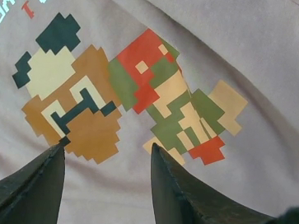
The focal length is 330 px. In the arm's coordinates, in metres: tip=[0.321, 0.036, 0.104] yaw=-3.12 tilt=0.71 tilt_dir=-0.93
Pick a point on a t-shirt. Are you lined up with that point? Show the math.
T-shirt: pixel (276, 16)
Where the gripper would land if lowered vertically: (169, 103)
Gap right in the image ≈ 0.059 m
Gap up in the image ≈ 0.059 m
Image right, in the arm's axes = (cos(yaw), sin(yaw)) = (cos(-3.12), sin(-3.12)) = (-1.000, -0.022)
Image up, in the arm's axes = (-sin(yaw), cos(yaw)) = (0.022, -1.000)
Move = gap right · image right + gap up · image up = 0.059 · (-1.000, -0.022) + 0.059 · (0.022, -1.000) = (-0.058, -0.060) m
Target = tip + move = (0.321, 0.036) + (-0.058, -0.060) = (0.263, -0.024) m
Length of the move = √((-0.058)² + (-0.060)²) = 0.083 m
Lined up (within 0.02 m)? 0.083 ≥ 0.02, so no
